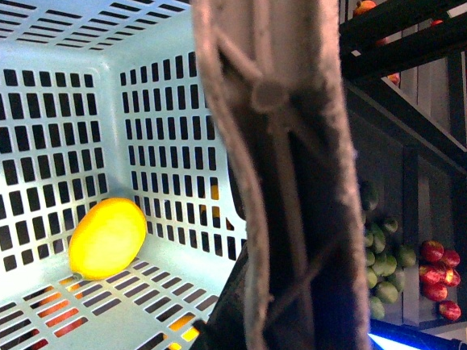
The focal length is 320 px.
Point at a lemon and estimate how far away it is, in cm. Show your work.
Position in the image: (108, 237)
Opposite edges: (80, 275), (134, 203)
Span in pixels = sqrt((134 - 80)**2 + (275 - 203)**2) = 90 px
Physical span ~ 8.0 cm
Depth = focal length * physical span / span in pixels = 320 * 8.0 / 90 = 28.4 cm
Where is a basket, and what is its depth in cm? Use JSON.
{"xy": [22, 131], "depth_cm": 27.3}
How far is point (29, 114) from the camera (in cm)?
27.1
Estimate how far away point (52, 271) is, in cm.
30.1
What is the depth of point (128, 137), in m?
0.33
